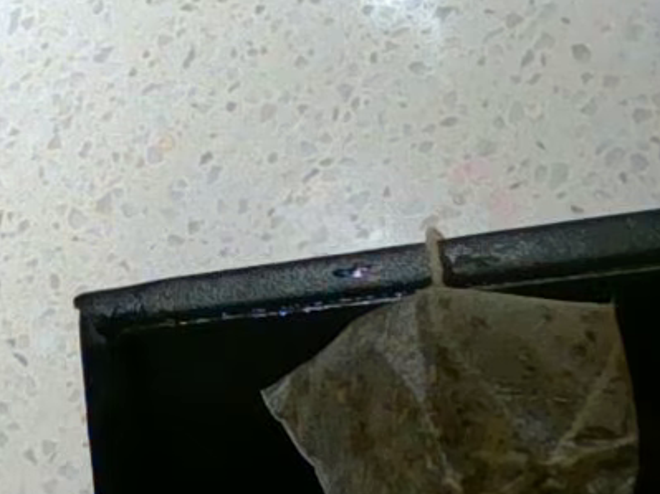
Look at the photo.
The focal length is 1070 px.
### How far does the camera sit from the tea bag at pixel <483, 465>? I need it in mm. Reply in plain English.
The distance from the camera to the tea bag at pixel <483, 465> is 115 millimetres.

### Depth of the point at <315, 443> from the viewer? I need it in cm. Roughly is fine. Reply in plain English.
From the lens, the point at <315, 443> is about 13 centimetres away.

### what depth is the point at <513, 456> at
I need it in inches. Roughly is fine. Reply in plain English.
In camera coordinates, the point at <513, 456> has a depth of 5 inches.

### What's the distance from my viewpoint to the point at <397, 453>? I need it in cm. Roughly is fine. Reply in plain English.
Relative to the camera, the point at <397, 453> sits at a depth of 12 centimetres.

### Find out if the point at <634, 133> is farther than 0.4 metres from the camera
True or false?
false

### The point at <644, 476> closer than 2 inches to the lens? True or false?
false

